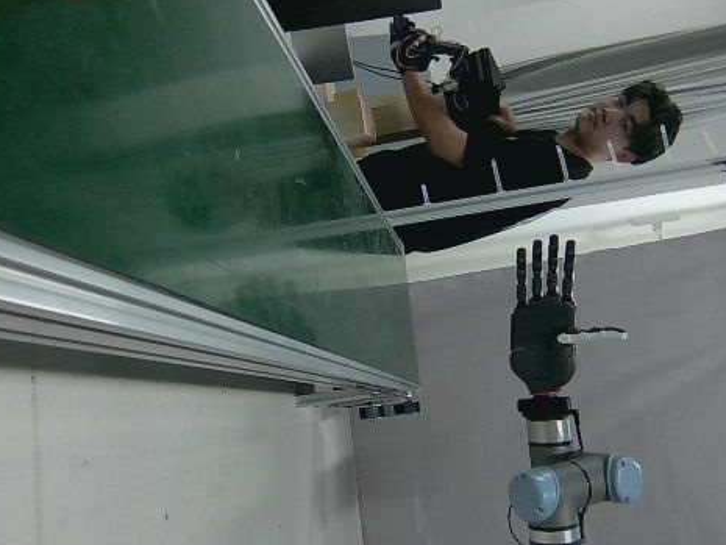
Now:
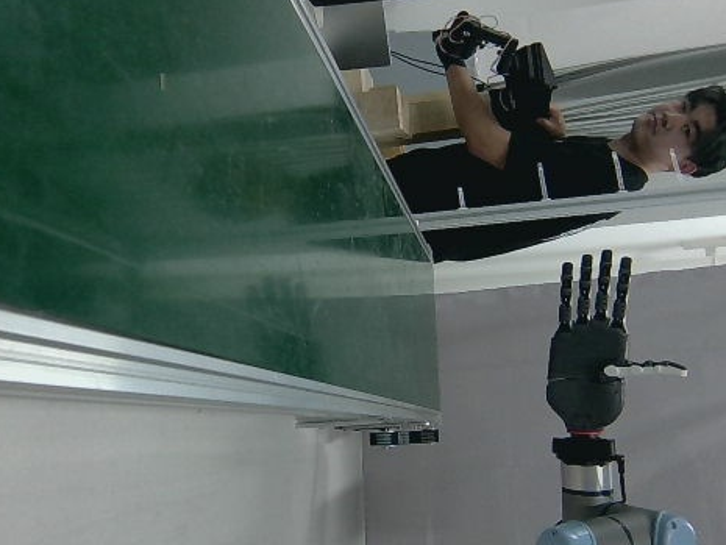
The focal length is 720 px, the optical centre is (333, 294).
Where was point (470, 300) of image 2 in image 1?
[439, 286]
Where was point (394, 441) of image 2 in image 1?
[381, 413]
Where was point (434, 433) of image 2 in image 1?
[416, 404]
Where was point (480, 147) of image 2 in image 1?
[439, 147]
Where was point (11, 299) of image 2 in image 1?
[197, 295]
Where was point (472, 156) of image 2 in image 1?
[433, 156]
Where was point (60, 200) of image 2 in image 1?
[208, 238]
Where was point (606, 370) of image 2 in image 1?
[559, 338]
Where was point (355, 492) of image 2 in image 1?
[347, 465]
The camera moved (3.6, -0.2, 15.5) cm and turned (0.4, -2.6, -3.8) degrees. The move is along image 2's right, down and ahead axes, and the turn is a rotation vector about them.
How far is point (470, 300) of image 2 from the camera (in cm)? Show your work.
Match in image 1: (439, 286)
Lens distortion: small
With the camera's turn undone = (439, 286) rotated by (-0.4, 2.6, 3.8) degrees = (473, 299)
Parallax in x = 473 - 470 = 3 px, too small to triangulate
Estimated depth ~ 149.2 cm
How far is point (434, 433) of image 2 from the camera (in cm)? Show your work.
Match in image 1: (416, 404)
Lens distortion: small
With the camera's turn undone = (416, 404) rotated by (-0.4, 2.6, 3.8) degrees = (442, 416)
Parallax in y = 416 - 433 = -17 px
Pixels from centre = 416 - 294 = 122 px
Depth = (focal length * move down - pixels from centre * move ahead) / parallax = (720 * (-0.2) - 122 * 15.5) / (-17) = (-144 - 1891) / (-17) = -2035 / (-17) = 119.7 cm
